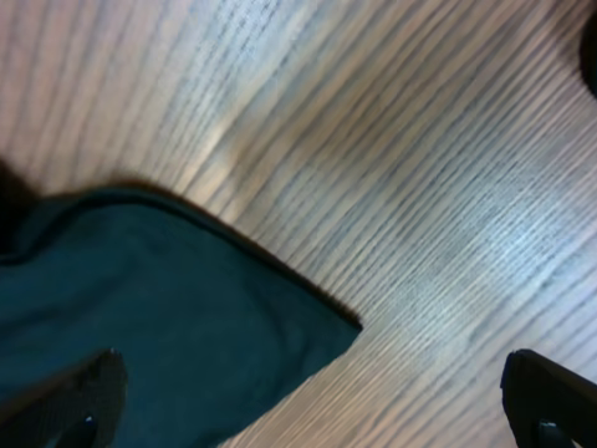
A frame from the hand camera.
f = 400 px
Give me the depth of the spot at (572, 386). Approximately 7 centimetres
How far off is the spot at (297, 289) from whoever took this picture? Approximately 21 centimetres
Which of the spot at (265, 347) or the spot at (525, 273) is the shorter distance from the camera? The spot at (525, 273)
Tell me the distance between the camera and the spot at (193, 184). Approximately 19 centimetres
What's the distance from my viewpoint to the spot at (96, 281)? Approximately 22 centimetres
